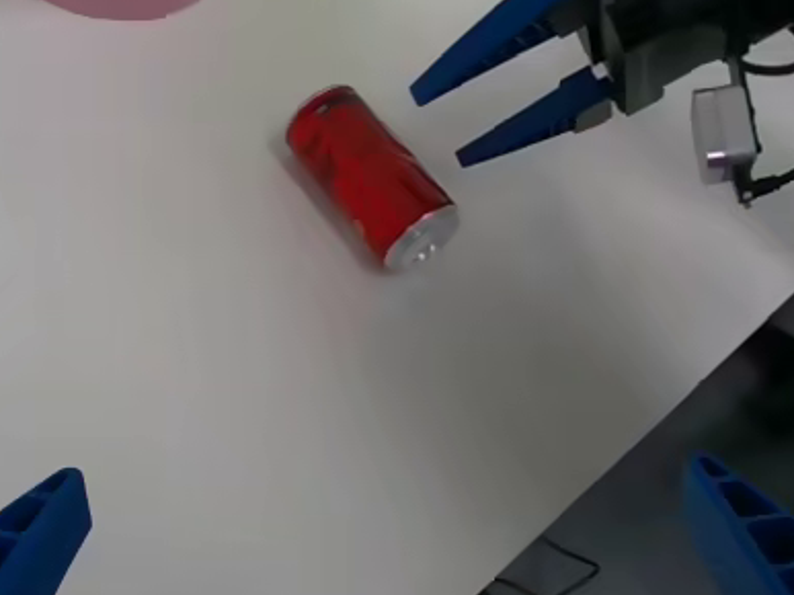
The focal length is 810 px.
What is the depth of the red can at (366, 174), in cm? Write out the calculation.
Physical span ≈ 11.3 cm
Endpoints: (304, 104), (434, 251)
Span in the image = √((434 − 304)² + (251 − 104)²) = 196 px
Distance from the camera = focal length × physical span ÷ span in the image = 810 × 11.3 ÷ 196 = 46.7 cm
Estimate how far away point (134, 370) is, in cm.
37.6
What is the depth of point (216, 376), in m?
0.39
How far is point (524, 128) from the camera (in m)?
0.50
